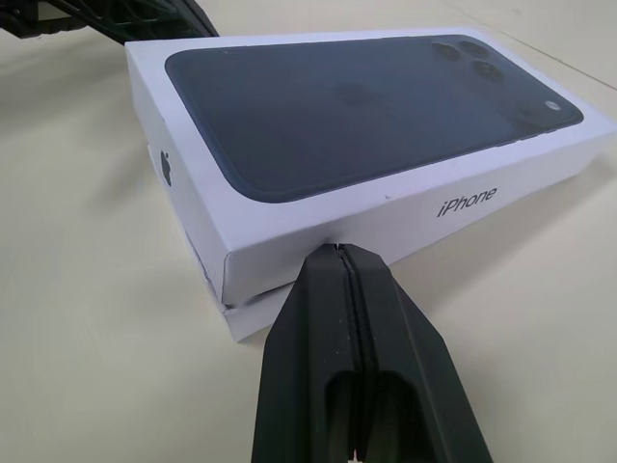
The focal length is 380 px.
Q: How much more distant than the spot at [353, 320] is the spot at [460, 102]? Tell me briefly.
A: Estimated 7.6 centimeters.
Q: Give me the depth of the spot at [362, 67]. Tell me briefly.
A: The depth is 14.3 centimeters.
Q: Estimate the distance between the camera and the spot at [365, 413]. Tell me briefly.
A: Its depth is about 6.1 centimeters.
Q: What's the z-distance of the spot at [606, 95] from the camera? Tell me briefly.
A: The depth is 20.5 centimeters.
